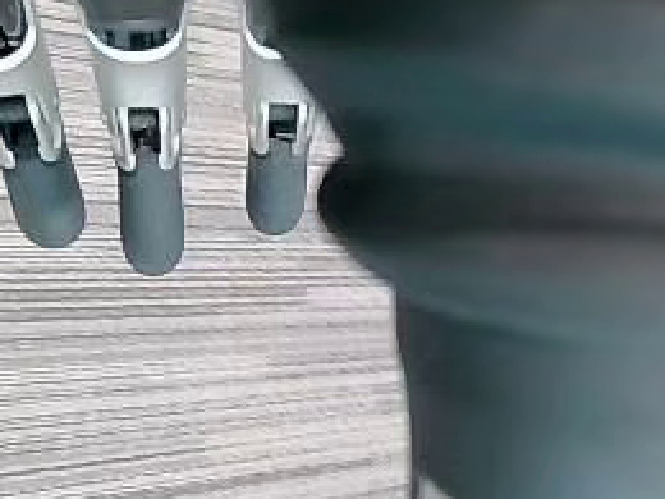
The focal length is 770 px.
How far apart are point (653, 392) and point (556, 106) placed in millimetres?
22

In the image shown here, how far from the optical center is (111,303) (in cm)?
58.7

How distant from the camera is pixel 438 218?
0.061m

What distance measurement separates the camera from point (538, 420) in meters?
0.062

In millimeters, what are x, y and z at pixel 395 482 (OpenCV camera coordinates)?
(60, 222, 731)

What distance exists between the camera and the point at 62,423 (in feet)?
1.792

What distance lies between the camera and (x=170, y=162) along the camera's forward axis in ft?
0.480

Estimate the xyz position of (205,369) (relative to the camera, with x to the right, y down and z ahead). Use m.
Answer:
(-0.105, 0.099, 0.628)

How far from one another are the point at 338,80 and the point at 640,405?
0.033 m

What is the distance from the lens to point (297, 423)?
674 mm

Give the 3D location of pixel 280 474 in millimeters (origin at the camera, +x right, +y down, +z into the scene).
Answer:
(-45, 195, 653)

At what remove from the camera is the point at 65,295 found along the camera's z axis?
566 millimetres

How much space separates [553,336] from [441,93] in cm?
2.0

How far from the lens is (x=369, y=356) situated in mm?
737

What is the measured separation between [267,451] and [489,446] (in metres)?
0.610

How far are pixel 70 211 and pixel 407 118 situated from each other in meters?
0.118

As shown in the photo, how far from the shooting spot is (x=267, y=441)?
65.2 cm

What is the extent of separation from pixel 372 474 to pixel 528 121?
0.696m
